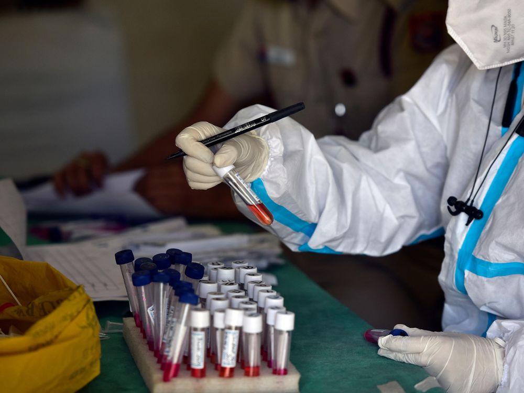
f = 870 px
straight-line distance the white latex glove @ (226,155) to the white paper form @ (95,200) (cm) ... 67.1
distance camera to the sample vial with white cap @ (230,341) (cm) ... 73.0
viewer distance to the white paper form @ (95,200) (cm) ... 143.3
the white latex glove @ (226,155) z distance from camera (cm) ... 80.9
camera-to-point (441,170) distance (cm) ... 102.9
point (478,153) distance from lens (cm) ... 95.1
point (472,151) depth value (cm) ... 95.6
